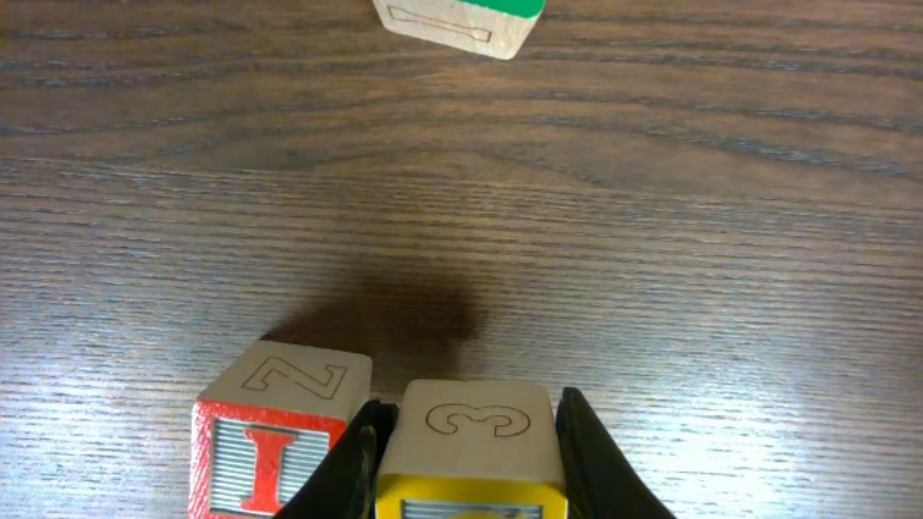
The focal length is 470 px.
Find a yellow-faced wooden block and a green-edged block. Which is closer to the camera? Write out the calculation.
Yellow-faced wooden block: pixel (469, 431), depth ≈ 8.1 cm
Green-edged block: pixel (462, 22), depth ≈ 10.2 cm
Comparison: 8.1 < 10.2
Answer: yellow-faced wooden block
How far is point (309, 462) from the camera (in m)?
0.09
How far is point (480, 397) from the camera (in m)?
0.09
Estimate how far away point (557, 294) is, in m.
0.12
